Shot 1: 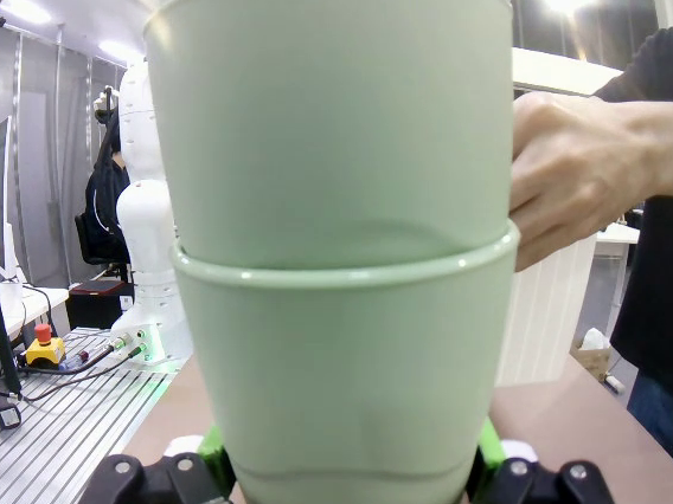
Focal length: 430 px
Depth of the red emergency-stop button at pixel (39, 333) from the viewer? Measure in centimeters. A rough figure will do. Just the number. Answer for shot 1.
77

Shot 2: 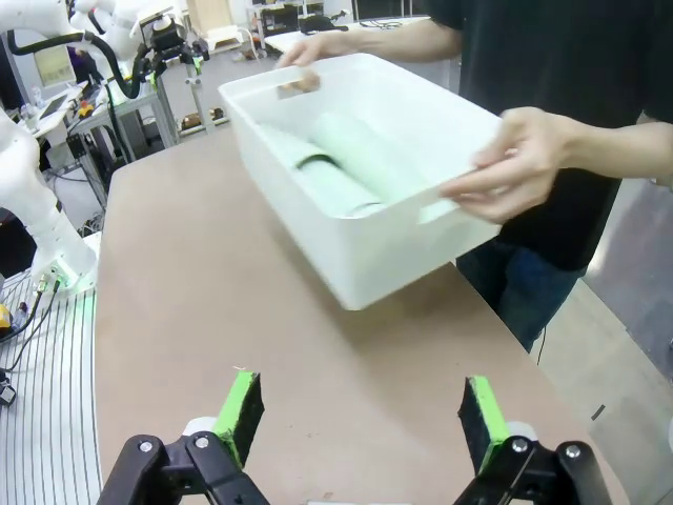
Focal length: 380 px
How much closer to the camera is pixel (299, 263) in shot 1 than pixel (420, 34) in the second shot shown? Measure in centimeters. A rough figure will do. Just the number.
49

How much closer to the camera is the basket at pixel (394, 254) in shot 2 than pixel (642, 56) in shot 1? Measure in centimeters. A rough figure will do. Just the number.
8

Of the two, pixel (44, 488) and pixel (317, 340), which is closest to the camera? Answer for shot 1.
pixel (317, 340)

